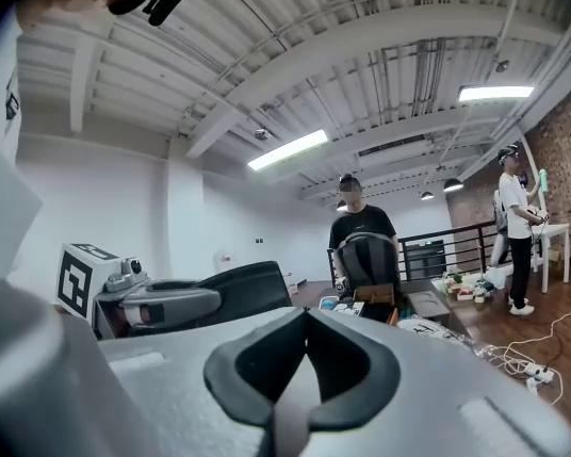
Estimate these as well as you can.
Question: From the camera, how far is the point at (x=381, y=113), in feet? Reply in plain English.
Answer: Somewhere near 6.2 feet.

Question: Depth estimate for the spot at (x=227, y=283), please. [feet] Reply in plain English.
Answer: Somewhere near 0.6 feet.

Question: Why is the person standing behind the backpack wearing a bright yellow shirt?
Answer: The shirt of the person behind the backpack is black, not bright yellow.

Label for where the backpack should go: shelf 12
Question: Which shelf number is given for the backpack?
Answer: Shelf 12

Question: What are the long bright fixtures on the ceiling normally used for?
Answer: Lighting the room

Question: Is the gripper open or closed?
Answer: The gripper looks closed, with its two jaws meeting at the tips.

